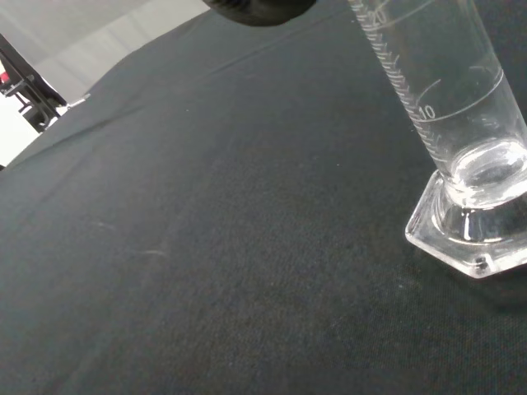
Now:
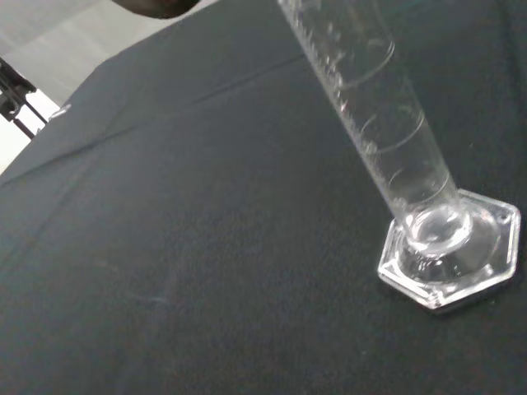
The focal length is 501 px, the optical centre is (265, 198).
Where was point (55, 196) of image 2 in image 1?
[63, 170]
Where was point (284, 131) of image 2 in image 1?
[304, 88]
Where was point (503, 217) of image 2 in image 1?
out of view
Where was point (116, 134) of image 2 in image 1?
[130, 112]
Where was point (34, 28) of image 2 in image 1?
[65, 37]
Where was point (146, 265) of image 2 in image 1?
[146, 221]
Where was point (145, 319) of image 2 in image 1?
[137, 271]
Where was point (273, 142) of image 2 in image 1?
[292, 99]
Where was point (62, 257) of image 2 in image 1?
[61, 221]
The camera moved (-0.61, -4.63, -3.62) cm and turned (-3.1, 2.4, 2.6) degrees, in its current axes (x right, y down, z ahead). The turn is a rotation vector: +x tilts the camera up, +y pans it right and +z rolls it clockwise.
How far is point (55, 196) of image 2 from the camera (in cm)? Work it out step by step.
Same point in image 1: (63, 170)
Lens distortion: small
With the camera's turn undone = (63, 170) rotated by (3.1, -2.4, -2.6) degrees = (36, 152)
Disparity in y = 152 - 196 = -44 px
Pixels from centre = 152 - 198 = -46 px
Depth = (focal length * move down - pixels from centre * move ahead) / disparity = (501 * (-4.63) - (-46) * (-3.62)) / (-44) = (-2319.63 - 166.52) / (-44) = -2486.15 / (-44) = 56.5 cm
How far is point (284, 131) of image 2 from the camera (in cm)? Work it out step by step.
Same point in image 1: (304, 88)
Lens distortion: small
With the camera's turn undone = (304, 88) rotated by (3.1, -2.4, -2.6) degrees = (278, 58)
Disparity in y = 58 - 131 = -73 px
Pixels from centre = 58 - 198 = -140 px
Depth = (focal length * move down - pixels from centre * move ahead) / disparity = (501 * (-4.63) - (-140) * (-3.62)) / (-73) = (-2319.63 - 506.8) / (-73) = -2826.43 / (-73) = 38.7 cm
